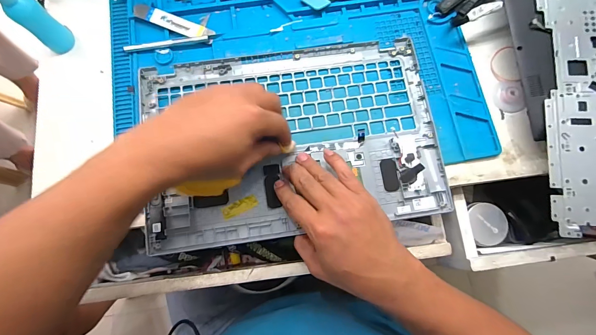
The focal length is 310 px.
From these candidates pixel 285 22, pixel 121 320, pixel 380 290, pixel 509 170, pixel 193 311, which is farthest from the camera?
pixel 121 320

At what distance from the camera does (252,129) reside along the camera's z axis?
0.881 feet

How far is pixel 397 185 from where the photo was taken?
37.1 centimetres

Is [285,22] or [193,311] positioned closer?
[285,22]

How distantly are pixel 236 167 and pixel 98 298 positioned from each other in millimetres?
225

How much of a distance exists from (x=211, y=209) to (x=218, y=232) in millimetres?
29

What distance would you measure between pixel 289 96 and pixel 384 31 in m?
0.17

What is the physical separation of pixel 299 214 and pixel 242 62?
0.22 meters

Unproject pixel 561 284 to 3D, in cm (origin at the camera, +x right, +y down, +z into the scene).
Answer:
(96.5, 42.9, 112.1)

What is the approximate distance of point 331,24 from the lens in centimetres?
42.2

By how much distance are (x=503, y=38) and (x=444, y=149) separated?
183 millimetres

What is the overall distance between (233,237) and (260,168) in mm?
88

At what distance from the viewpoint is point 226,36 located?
0.41m

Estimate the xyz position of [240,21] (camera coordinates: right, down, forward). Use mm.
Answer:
(-80, -202, 424)

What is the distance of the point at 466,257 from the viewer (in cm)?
38.7

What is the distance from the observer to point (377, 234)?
0.30m

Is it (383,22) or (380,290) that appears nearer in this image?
(380,290)

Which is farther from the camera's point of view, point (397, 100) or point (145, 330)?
point (145, 330)

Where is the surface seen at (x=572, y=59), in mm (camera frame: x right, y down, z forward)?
(333, -132, 372)

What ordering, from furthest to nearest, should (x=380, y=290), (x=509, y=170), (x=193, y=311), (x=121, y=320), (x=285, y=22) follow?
(x=121, y=320) > (x=193, y=311) > (x=285, y=22) > (x=509, y=170) > (x=380, y=290)

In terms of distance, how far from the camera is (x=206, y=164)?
258mm

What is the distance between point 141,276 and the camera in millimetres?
429

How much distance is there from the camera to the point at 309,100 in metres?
0.40
